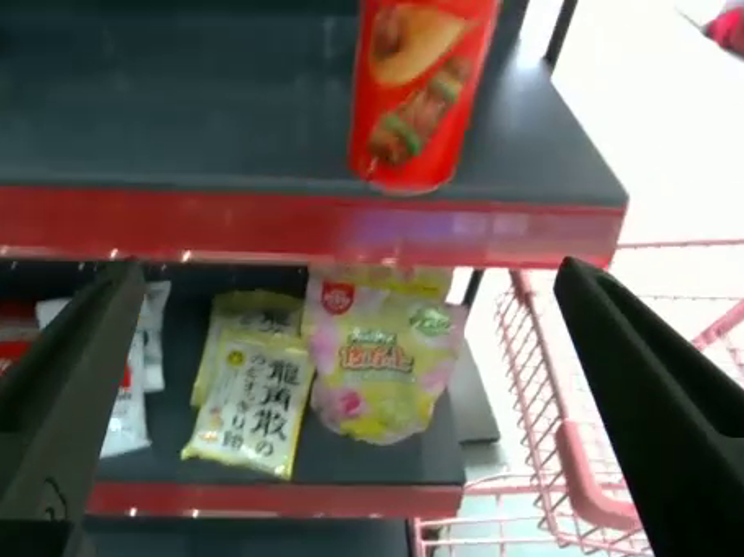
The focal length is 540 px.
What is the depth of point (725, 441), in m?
0.07
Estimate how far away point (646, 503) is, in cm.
9.0
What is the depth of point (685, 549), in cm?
8.0
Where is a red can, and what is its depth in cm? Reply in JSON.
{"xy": [425, 38], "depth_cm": 24.9}
